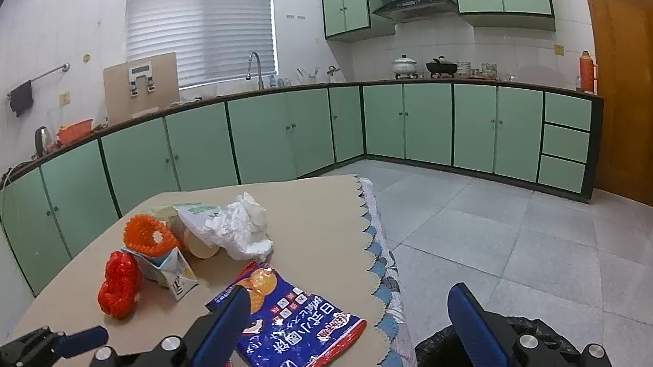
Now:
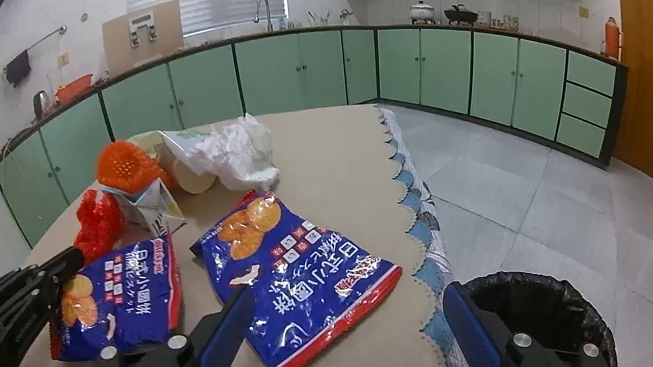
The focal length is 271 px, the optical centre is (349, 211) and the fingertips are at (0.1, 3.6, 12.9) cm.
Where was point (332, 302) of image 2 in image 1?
[315, 345]
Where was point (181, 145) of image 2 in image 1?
[194, 221]
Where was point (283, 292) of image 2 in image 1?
[280, 339]
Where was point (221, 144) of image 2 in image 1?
[227, 224]
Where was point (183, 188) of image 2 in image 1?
[192, 253]
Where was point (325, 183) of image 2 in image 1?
[311, 254]
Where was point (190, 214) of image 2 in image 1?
[201, 277]
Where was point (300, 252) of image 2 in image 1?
[292, 311]
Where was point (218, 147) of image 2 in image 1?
[225, 226]
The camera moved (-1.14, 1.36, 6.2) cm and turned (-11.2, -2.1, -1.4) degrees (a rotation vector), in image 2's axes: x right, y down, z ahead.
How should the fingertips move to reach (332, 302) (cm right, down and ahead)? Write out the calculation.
In image 1: (315, 345)
Lens distortion: too large to triangulate
Depth by eye ≈ 13.4 cm
Right of the camera ≈ -0.9 cm
Down from the camera ≈ 4.7 cm
From the fingertips = (right, down, depth) - fingertips = (-0.9, 4.7, 13.4) - (0.1, 3.6, 12.9) = (-1.0, 1.1, 0.5) cm
Would closing now pinch that exact spot? maybe
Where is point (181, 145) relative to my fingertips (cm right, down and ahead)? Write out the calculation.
In image 1: (194, 221)
Lens distortion: too large to triangulate
Depth by eye ≈ 20.4 cm
Right of the camera ≈ -15.1 cm
Down from the camera ≈ -5.9 cm
From the fingertips = (right, down, depth) - fingertips = (-15.1, -5.9, 20.4) - (0.1, 3.6, 12.9) = (-15.2, -9.5, 7.5) cm
Would closing now pinch that exact spot? no
